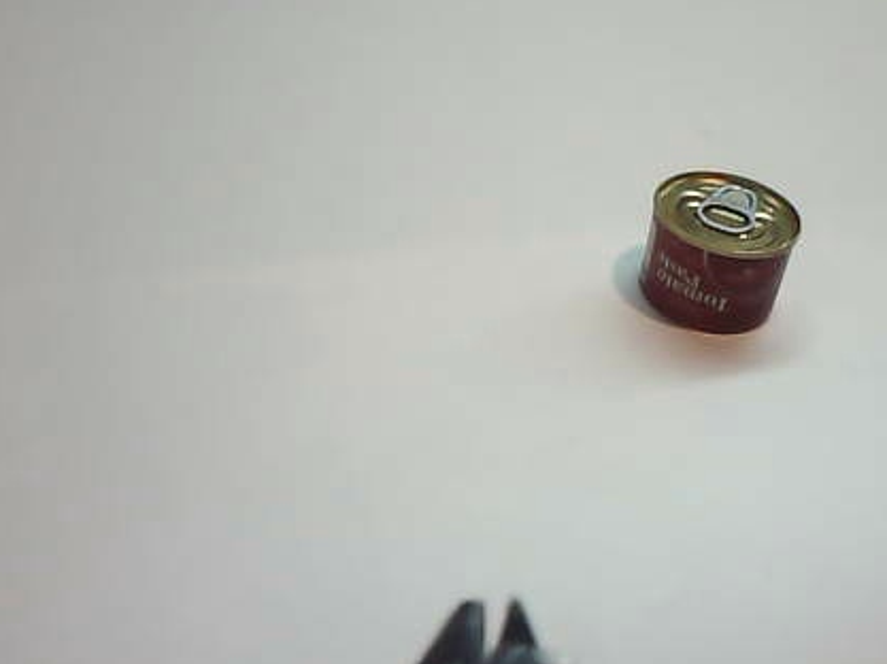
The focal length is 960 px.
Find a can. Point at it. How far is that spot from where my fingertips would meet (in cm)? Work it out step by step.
Where the fingertips would meet: pixel (491, 638), depth ≈ 9.5 cm
Can: pixel (722, 237), depth ≈ 33.5 cm
Ahead = object depth − fingertip depth = 33.5 − 9.5 = 24.0 cm
Right of the fingertips ≈ 5.7 cm
Down from the fingertips ≈ -4.3 cm
Straight-line distance = √(ahead² + right² + down²) = √(24.0² + 5.7² + (-4.3)²) = 25.0 cm
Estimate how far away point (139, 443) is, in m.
0.27
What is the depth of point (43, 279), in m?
0.32
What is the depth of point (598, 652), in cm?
24.1
